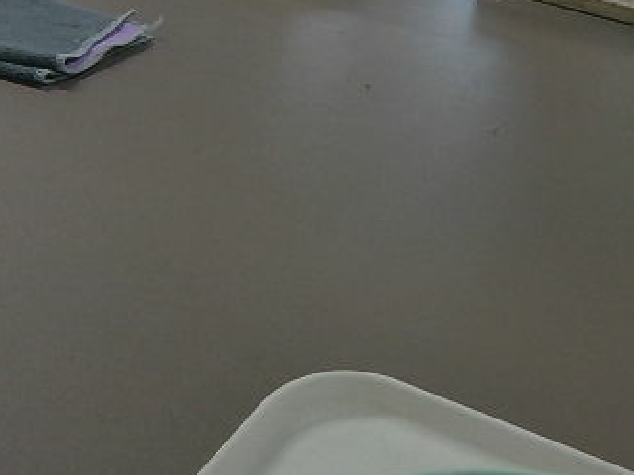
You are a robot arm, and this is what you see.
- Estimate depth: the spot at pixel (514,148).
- 0.521 m
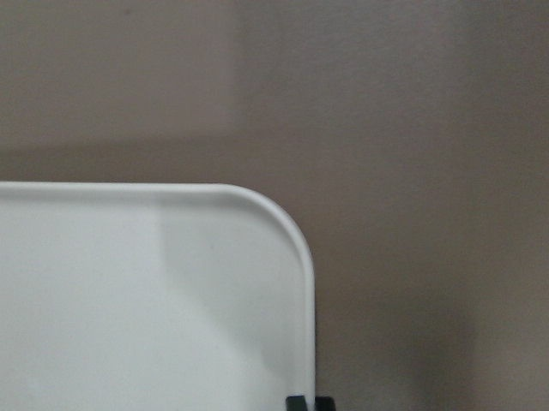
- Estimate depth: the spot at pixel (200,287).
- 0.168 m
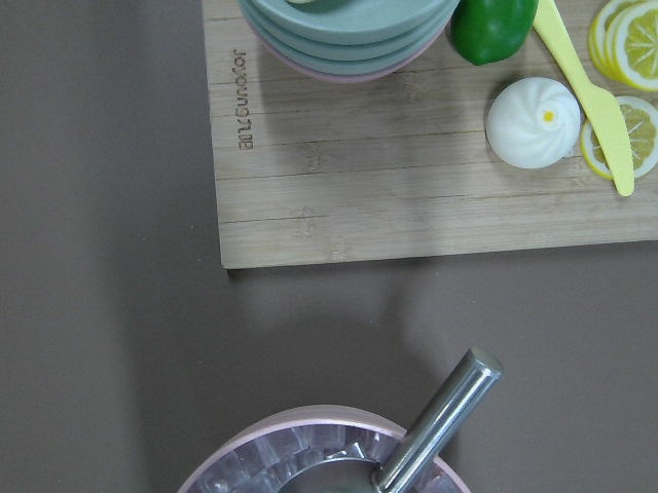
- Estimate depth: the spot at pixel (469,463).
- 0.355 m
